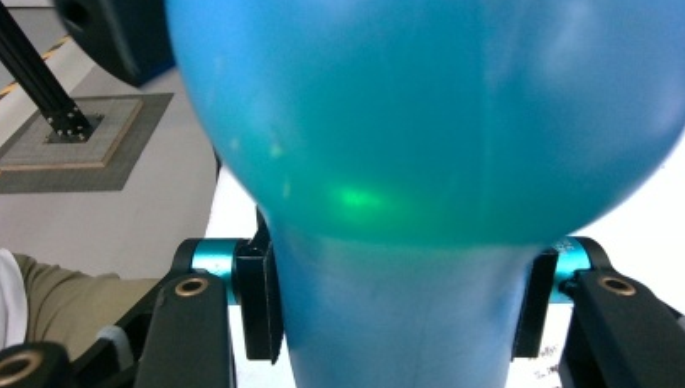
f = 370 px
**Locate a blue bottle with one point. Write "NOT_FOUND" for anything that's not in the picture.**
(422, 103)

